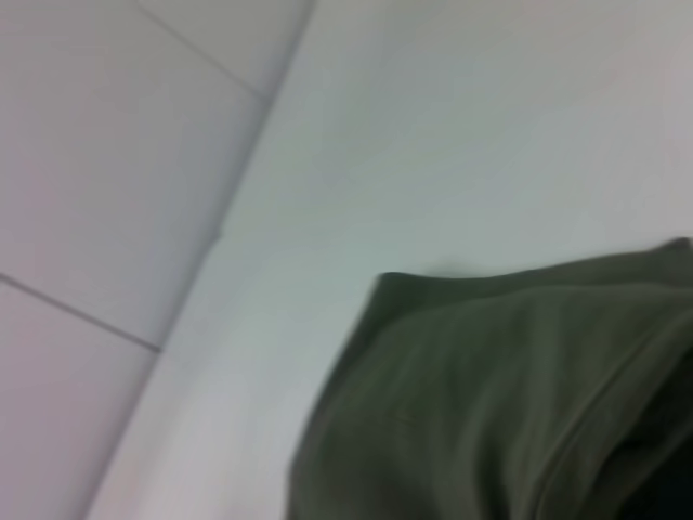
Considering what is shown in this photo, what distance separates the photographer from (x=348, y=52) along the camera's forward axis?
784 millimetres

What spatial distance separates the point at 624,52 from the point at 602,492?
0.28 m

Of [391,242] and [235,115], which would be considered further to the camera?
[235,115]

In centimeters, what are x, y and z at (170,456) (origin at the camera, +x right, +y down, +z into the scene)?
(-17.3, 18.4, 62.9)

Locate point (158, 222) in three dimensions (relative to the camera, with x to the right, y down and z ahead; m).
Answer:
(-0.246, -0.052, 0.836)

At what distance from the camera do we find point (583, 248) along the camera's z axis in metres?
0.34

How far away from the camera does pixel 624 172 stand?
1.114 ft

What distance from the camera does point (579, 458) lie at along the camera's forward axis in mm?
210

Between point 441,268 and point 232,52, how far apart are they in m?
0.62

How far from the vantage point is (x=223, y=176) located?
35.35 inches

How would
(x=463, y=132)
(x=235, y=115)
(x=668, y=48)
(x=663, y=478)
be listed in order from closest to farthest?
(x=663, y=478)
(x=668, y=48)
(x=463, y=132)
(x=235, y=115)

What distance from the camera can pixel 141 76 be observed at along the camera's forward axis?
83.8 centimetres

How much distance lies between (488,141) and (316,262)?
0.644ft

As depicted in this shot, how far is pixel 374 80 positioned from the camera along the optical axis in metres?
0.68

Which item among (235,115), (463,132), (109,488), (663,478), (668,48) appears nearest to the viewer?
(663,478)

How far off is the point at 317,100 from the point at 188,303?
0.29 meters

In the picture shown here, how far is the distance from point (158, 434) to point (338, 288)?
0.950ft

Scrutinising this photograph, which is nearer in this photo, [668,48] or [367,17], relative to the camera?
[668,48]

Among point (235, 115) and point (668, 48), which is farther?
point (235, 115)

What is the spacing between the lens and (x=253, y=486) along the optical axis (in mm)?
481

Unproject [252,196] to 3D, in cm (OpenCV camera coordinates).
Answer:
(-12.4, -8.3, 81.4)

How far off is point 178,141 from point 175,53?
11.6 cm

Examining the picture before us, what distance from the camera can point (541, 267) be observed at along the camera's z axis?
35.1 cm
